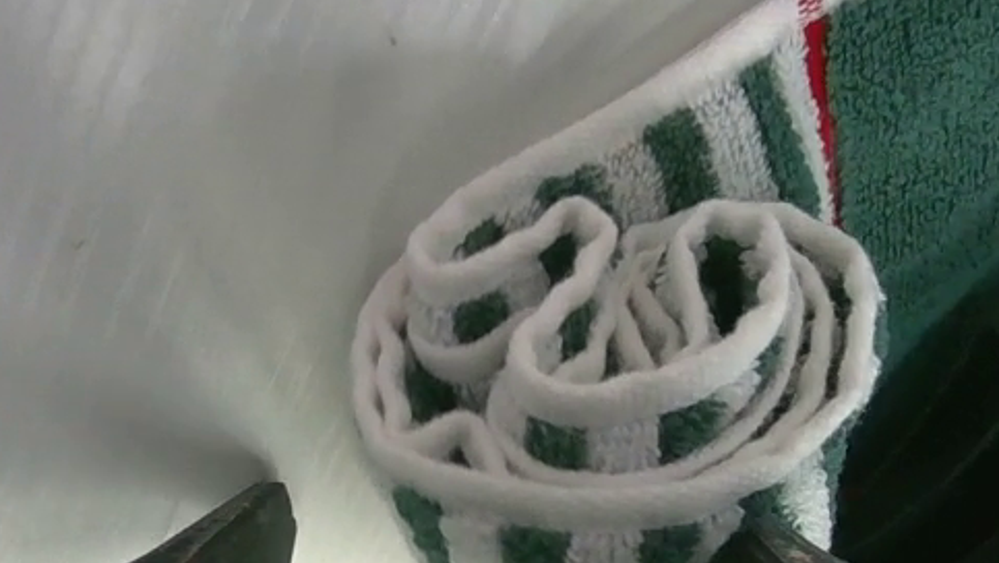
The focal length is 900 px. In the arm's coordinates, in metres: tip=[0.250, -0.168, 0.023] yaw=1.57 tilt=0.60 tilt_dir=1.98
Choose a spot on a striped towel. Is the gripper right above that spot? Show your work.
Striped towel: pixel (644, 307)
Where the gripper would land: (484, 499)
Gap right in the picture ≈ 0.020 m
Gap up in the picture ≈ 0.038 m
Picture right, in the arm's axes = (cos(yaw), sin(yaw)) = (cos(1.57), sin(1.57)) = (0.001, 1.000)
Picture up, in the arm's axes = (-sin(yaw), cos(yaw)) = (-1.000, 0.001)
Move = gap right × picture right + gap up × picture up = 0.020 × (0.001, 1.000) + 0.038 × (-1.000, 0.001) = (-0.038, 0.020) m
New position = tip + move = (0.250, -0.168) + (-0.038, 0.020) = (0.212, -0.148) m
Distance to move = √((-0.038)² + 0.020²) = 0.043 m
Lined up (within 0.02 m)? 0.043 ≥ 0.02, so no
